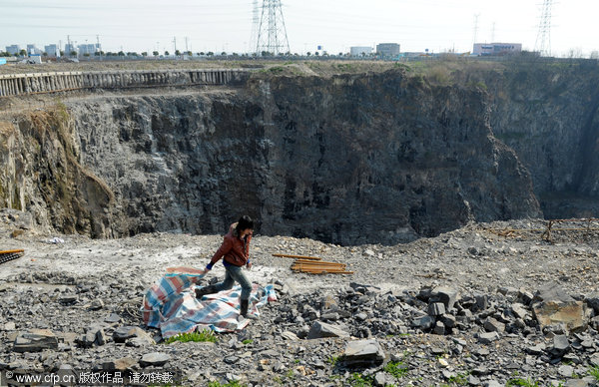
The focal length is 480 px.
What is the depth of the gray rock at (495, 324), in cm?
775.0
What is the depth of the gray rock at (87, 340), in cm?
697.7
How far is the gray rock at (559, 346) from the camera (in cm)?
670.3
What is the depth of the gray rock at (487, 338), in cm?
728.9
